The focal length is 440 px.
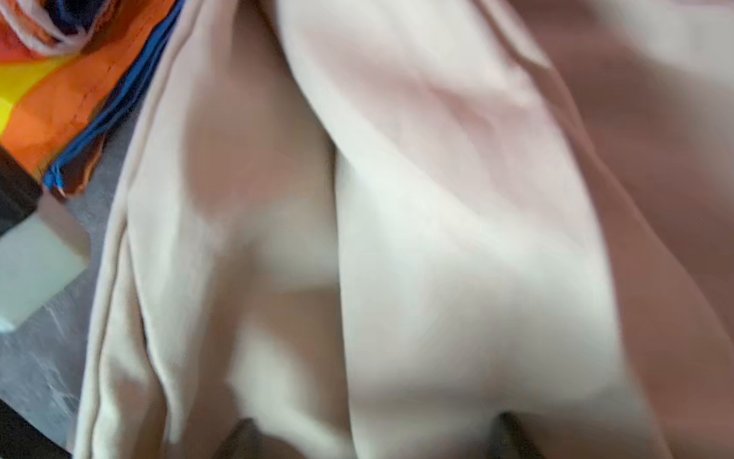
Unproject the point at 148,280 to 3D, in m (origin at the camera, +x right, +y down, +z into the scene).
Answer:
(-0.042, 0.009, 0.086)

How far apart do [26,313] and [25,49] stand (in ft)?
0.712

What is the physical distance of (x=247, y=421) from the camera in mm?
95

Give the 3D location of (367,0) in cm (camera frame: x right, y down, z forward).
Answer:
(0.0, -5.0, 9.9)

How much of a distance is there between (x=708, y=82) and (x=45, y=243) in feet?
0.598

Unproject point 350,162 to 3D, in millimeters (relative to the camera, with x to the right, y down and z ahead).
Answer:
(-4, -15, 103)

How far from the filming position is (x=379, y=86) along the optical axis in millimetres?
94

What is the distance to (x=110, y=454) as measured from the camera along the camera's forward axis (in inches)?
3.30

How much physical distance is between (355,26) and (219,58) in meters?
0.032

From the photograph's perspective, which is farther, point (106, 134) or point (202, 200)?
point (106, 134)

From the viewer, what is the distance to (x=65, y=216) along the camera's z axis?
12.3 cm

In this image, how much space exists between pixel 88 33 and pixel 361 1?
21.9 cm

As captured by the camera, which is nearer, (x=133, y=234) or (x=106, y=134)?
(x=133, y=234)

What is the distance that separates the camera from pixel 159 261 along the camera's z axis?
0.087 m

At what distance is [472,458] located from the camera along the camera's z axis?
3.45 inches

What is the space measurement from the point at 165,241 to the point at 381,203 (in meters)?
0.045

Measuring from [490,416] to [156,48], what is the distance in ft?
0.789

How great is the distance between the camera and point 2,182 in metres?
0.111

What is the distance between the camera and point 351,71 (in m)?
0.098

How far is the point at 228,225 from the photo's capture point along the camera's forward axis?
0.092m
